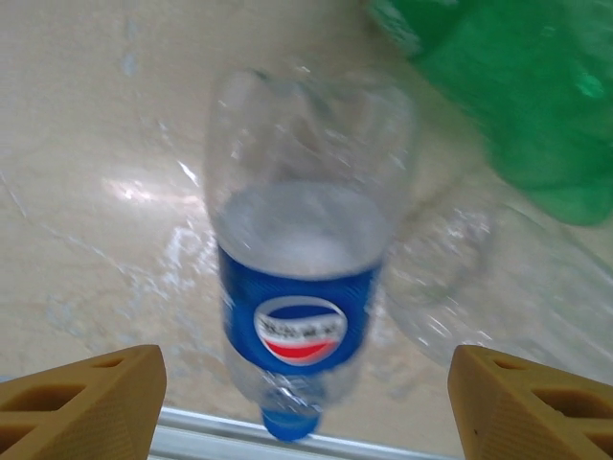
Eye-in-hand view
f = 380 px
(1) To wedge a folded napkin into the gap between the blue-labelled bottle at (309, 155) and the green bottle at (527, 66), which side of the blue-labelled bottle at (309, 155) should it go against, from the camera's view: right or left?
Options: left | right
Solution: right
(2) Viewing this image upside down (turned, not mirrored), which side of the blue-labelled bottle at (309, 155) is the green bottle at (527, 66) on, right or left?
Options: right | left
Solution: left
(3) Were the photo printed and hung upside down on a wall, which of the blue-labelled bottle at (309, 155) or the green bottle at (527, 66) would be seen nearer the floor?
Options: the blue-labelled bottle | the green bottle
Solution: the green bottle
